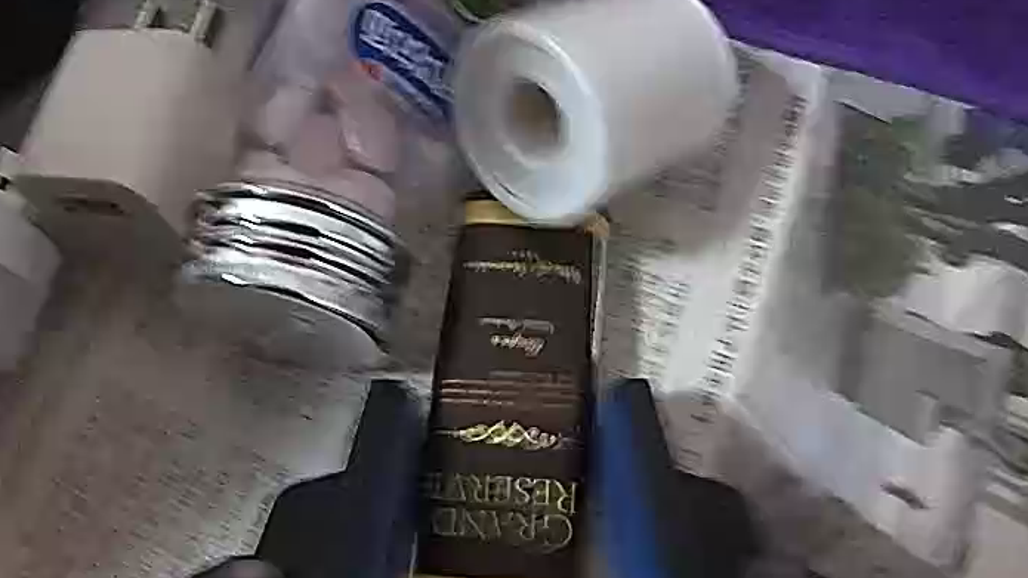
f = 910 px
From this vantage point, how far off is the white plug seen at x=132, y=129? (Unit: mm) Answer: roughly 126 millimetres
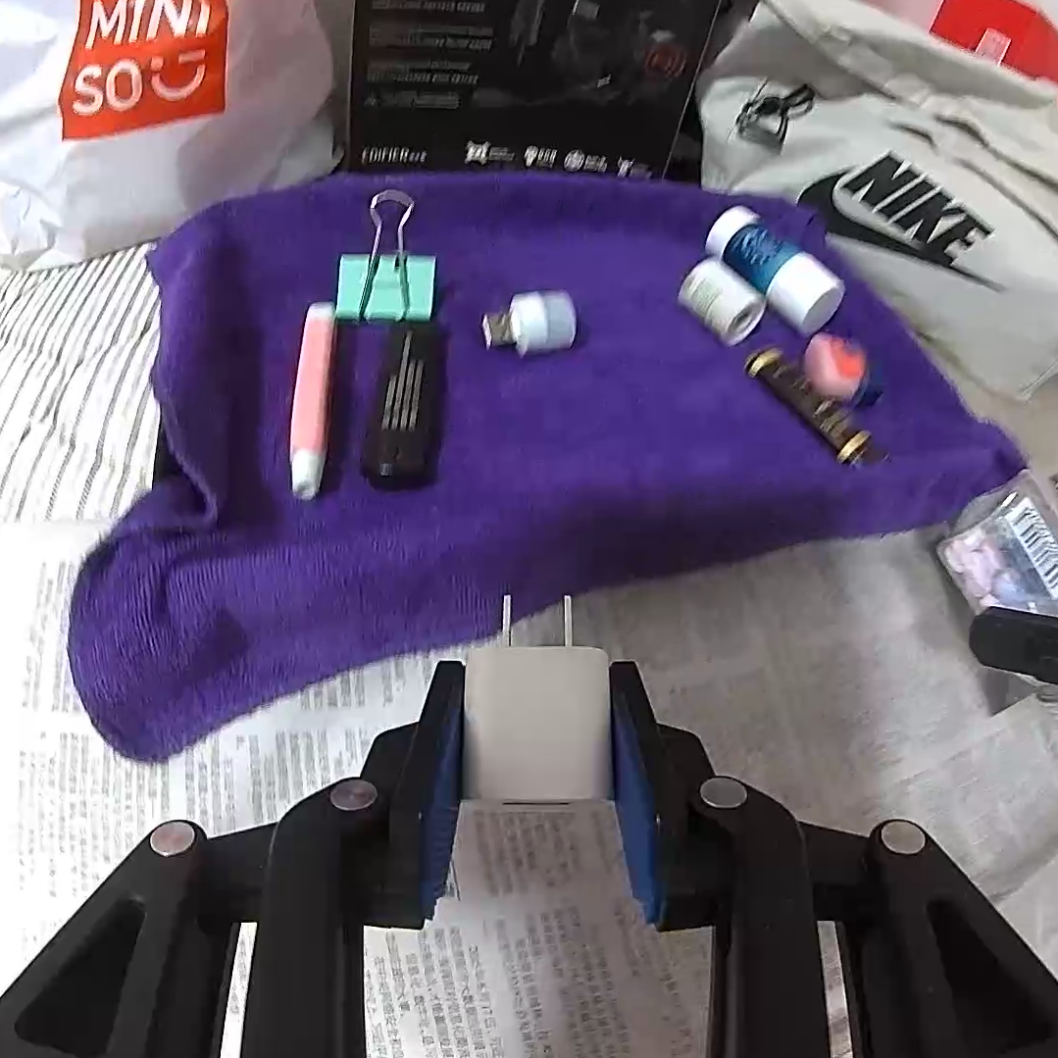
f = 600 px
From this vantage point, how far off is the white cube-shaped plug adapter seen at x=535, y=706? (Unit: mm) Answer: roughly 101 millimetres
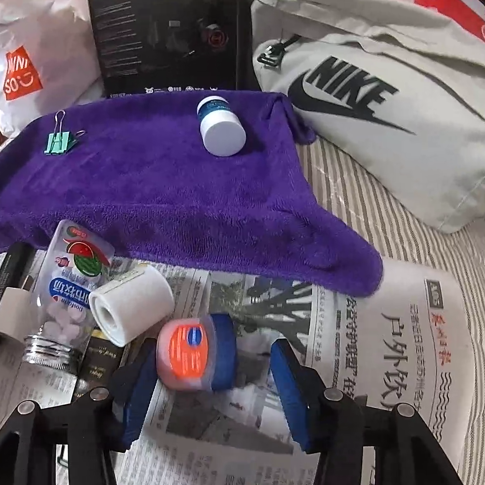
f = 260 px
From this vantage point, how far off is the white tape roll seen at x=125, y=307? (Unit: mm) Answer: roughly 107 millimetres
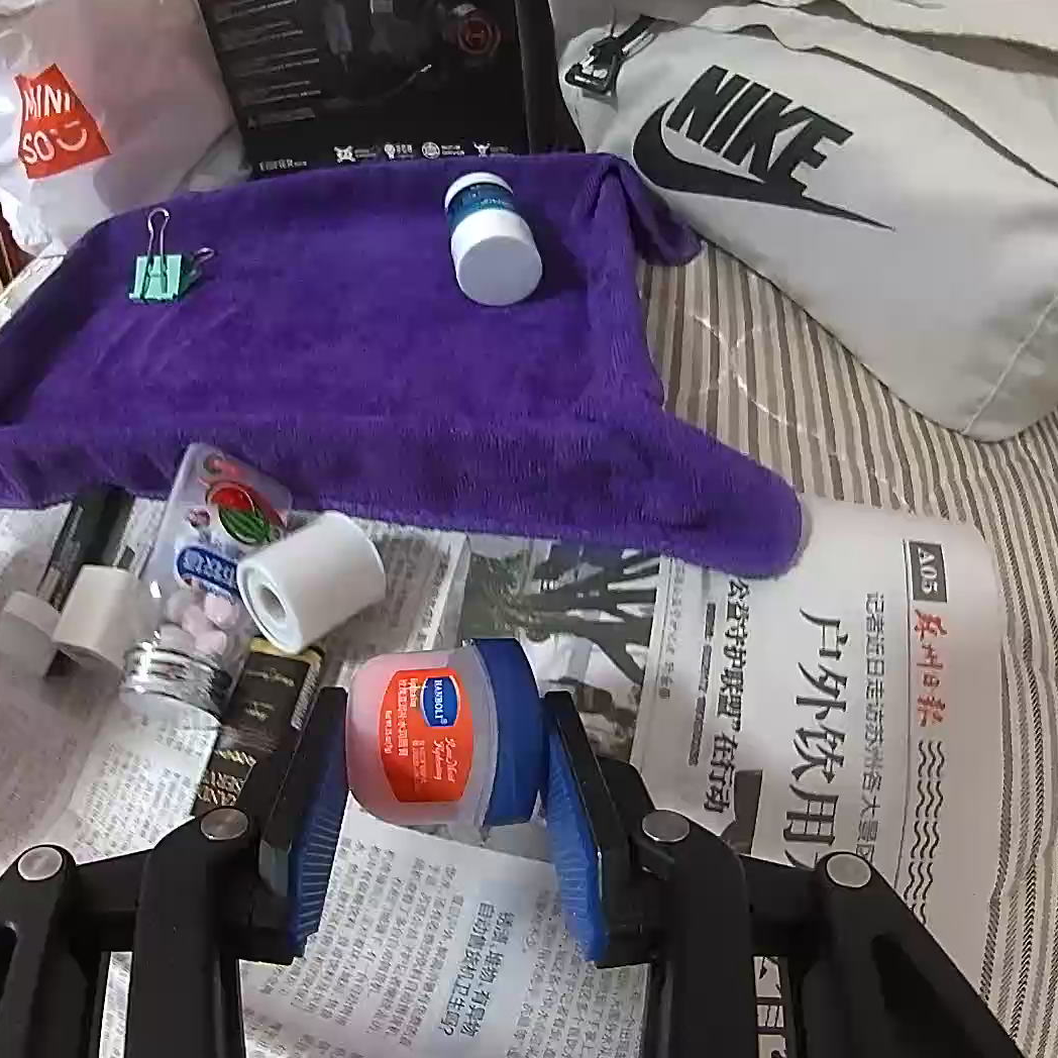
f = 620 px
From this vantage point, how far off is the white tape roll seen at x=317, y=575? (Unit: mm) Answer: roughly 160 millimetres
